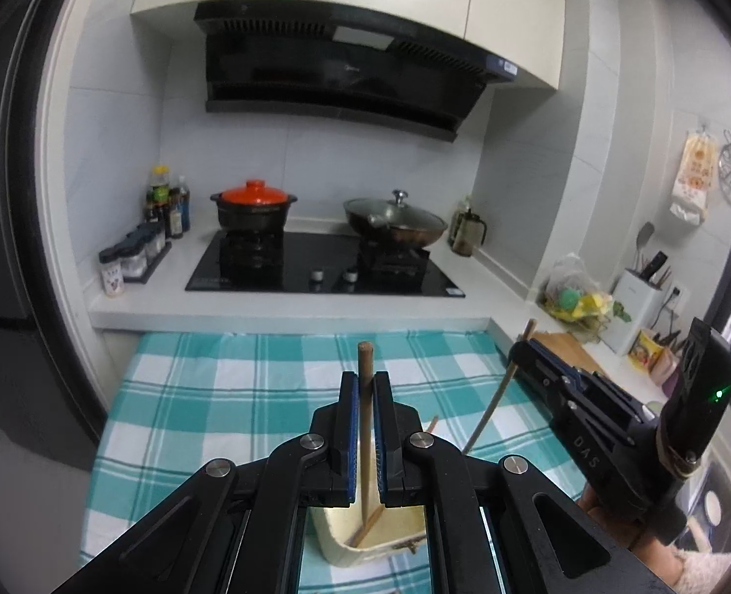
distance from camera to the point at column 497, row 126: 100.4 centimetres
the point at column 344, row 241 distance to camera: 105.8 centimetres
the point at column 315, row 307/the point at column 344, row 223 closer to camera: the point at column 315, row 307
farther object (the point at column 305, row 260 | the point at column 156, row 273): the point at column 305, row 260
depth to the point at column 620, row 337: 70.5 centimetres
